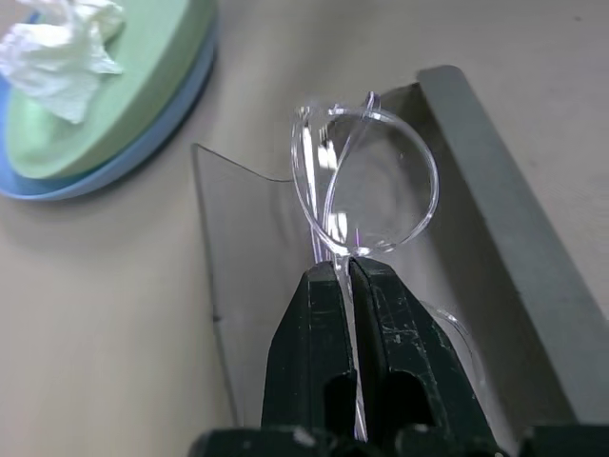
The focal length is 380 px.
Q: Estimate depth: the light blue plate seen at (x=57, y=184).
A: 221 millimetres
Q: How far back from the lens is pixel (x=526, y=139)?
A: 138 millimetres
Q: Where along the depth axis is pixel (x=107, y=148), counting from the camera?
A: 206 millimetres
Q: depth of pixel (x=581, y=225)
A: 122 millimetres
